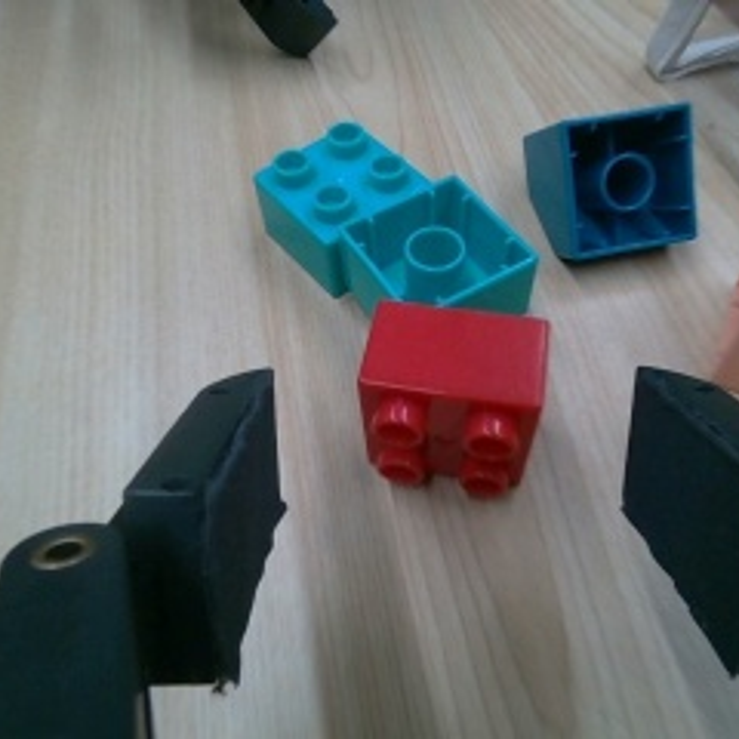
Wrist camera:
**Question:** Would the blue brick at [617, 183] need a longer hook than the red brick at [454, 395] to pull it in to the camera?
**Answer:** Yes

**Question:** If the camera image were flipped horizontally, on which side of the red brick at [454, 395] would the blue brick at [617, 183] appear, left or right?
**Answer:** Left

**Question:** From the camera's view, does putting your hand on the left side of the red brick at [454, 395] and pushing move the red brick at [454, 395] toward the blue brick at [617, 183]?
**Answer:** Yes

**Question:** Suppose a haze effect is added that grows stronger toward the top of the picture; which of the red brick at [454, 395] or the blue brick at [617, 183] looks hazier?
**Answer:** The blue brick

